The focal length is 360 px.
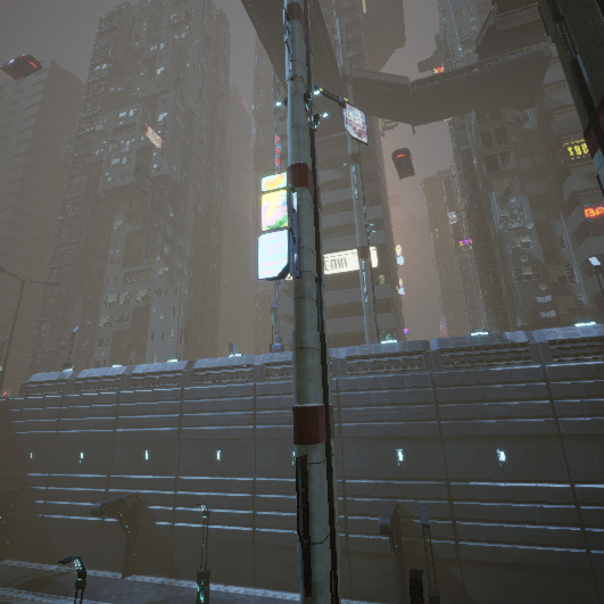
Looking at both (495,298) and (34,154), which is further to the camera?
(34,154)

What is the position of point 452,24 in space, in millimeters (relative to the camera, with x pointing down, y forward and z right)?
(-32922, 41061, 17803)

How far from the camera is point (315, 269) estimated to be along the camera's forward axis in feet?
44.1

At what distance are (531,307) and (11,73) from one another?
2352 inches

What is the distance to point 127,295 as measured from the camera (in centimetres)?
5142

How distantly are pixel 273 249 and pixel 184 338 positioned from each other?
124 feet

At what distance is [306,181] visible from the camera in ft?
45.1

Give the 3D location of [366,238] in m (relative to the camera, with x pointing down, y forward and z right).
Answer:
(-5.33, 29.78, 5.38)

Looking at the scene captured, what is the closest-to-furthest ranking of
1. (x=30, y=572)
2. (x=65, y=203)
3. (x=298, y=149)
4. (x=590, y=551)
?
(x=298, y=149) < (x=590, y=551) < (x=30, y=572) < (x=65, y=203)

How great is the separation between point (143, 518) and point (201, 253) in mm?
37425

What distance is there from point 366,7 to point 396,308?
153ft

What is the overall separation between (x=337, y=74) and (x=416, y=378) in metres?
30.9

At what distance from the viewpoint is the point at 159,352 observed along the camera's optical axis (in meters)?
47.0

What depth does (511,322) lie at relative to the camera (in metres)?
37.7

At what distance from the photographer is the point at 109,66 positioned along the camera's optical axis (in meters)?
63.2

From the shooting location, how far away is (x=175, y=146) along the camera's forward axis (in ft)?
175

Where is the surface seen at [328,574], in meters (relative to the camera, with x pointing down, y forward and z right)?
(7.77, 10.86, 0.76)

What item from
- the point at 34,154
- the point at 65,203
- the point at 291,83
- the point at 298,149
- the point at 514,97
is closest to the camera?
the point at 298,149

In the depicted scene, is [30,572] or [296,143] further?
[30,572]

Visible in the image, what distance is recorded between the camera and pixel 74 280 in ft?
173

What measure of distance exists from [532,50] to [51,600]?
5311 centimetres

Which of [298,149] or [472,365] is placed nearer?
[298,149]

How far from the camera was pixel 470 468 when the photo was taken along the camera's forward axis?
20782mm
